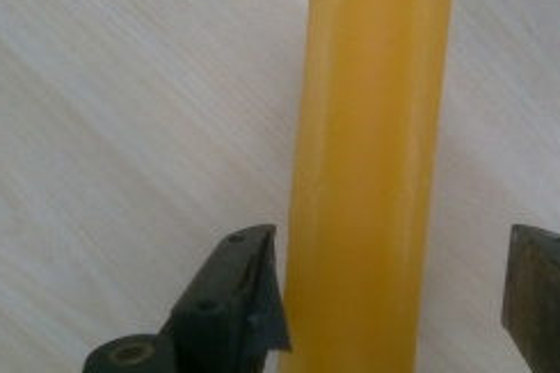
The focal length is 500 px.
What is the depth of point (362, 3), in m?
0.099
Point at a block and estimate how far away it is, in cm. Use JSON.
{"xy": [366, 181], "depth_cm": 10.2}
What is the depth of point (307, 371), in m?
0.096
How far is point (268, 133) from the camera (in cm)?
17.2
